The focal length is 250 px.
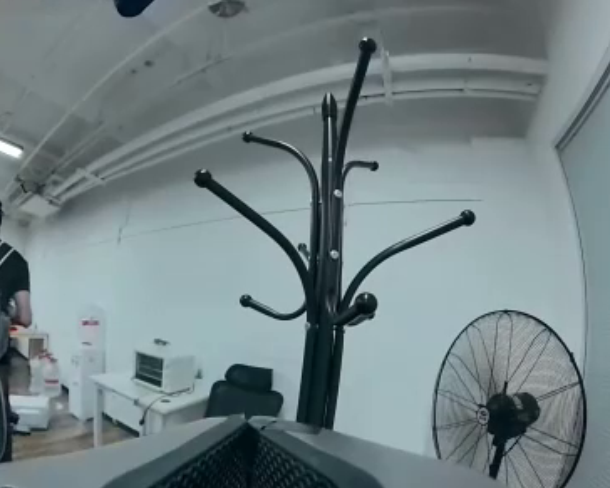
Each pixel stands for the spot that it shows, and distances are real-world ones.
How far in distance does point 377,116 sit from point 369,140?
0.800ft

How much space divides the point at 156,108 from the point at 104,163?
0.806m

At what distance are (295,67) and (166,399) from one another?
266.5cm

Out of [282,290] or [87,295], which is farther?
[87,295]

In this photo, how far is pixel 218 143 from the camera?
231.3 centimetres

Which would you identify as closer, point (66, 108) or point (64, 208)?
point (66, 108)

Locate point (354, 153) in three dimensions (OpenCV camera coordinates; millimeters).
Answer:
(374, -672, 1905)

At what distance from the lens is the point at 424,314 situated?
1.434m

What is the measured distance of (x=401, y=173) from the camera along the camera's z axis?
1.764 m

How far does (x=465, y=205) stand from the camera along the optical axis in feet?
5.187

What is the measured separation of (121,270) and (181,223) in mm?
923

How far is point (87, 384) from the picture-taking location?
1710 millimetres

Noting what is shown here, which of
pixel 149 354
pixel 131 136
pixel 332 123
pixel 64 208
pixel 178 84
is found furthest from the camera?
pixel 64 208

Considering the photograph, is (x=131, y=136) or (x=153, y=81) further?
(x=131, y=136)

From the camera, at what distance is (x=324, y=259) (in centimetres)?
35.1

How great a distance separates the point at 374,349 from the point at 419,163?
1.278 metres

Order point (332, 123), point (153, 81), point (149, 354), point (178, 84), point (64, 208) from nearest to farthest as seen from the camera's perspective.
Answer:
1. point (332, 123)
2. point (149, 354)
3. point (178, 84)
4. point (153, 81)
5. point (64, 208)

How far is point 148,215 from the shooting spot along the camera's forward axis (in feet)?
7.627

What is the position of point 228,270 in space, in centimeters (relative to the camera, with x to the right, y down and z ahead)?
(-57.4, 19.6, 184.6)

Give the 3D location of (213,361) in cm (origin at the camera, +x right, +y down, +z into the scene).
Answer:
(-65.8, 86.2, 163.9)

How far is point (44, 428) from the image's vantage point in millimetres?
1149

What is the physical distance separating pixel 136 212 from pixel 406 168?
2.608 metres

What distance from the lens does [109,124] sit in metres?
2.189
